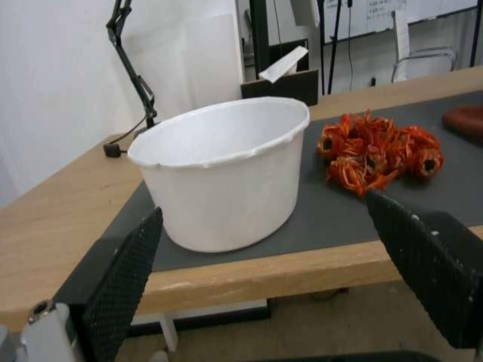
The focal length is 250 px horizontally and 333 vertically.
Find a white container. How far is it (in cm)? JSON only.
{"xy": [220, 164], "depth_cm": 22.4}
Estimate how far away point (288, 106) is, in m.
0.348
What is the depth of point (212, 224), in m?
0.255
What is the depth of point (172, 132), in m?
0.383
